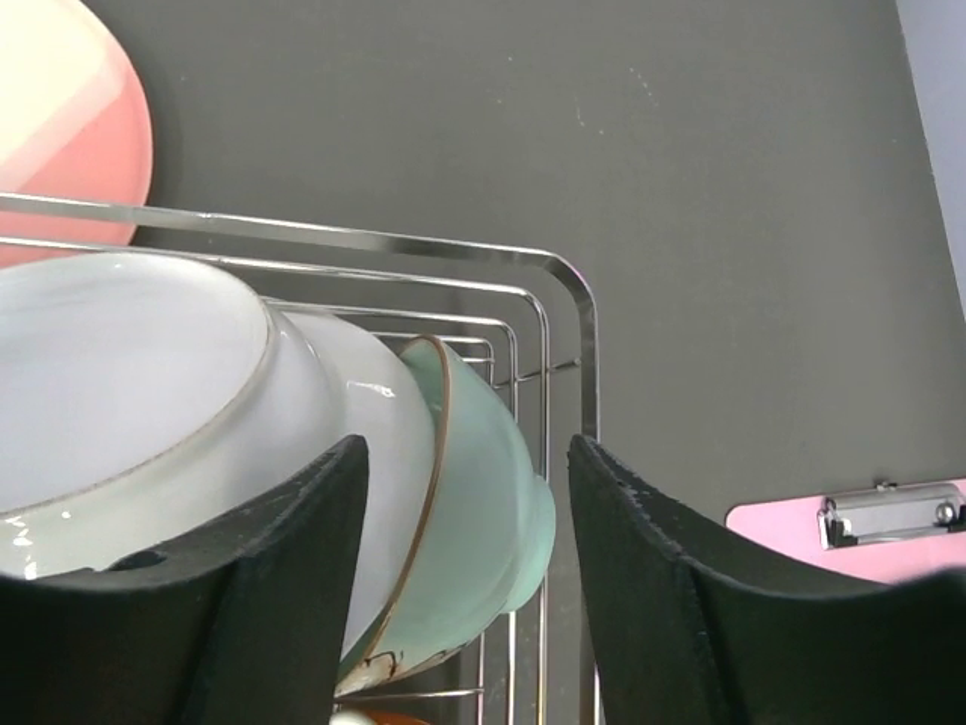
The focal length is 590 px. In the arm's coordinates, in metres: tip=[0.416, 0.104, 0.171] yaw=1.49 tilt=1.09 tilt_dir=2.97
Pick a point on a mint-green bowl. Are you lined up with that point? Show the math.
Mint-green bowl: at (486, 515)
Spot straight below the gripper: (457, 452)
Error right in the picture ≈ 0.008 m
Error up in the picture ≈ -0.017 m
Picture right, in the arm's axes = (cos(yaw), sin(yaw)) = (cos(1.49), sin(1.49)) = (0.081, 0.997)
Picture up, in the arm's axes = (-sin(yaw), cos(yaw)) = (-0.997, 0.081)
Move = error right × picture right + error up × picture up = 0.008 × (0.081, 0.997) + (-0.017) × (-0.997, 0.081) = (0.018, 0.007) m
Target = tip + move = (0.416, 0.104) + (0.018, 0.007) = (0.434, 0.111) m
Distance to move = √(0.018² + 0.007²) = 0.019 m
Lined up (within 0.02 m)? 0.019 < 0.02, so yes
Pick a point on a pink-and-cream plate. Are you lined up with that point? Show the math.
Pink-and-cream plate: at (61, 106)
Spot straight below the gripper: (457, 452)
Error right in the picture ≈ -0.176 m
Error up in the picture ≈ 0.167 m
Picture right, in the arm's axes = (cos(yaw), sin(yaw)) = (cos(1.49), sin(1.49)) = (0.081, 0.997)
Picture up, in the arm's axes = (-sin(yaw), cos(yaw)) = (-0.997, 0.081)
Move = error right × picture right + error up × picture up = -0.176 × (0.081, 0.997) + 0.167 × (-0.997, 0.081) = (-0.181, -0.162) m
Target = tip + move = (0.416, 0.104) + (-0.181, -0.162) = (0.235, -0.058) m
Distance to move = √((-0.181)² + (-0.162)²) = 0.243 m
Lined up (within 0.02 m)? 0.243 ≥ 0.02, so no
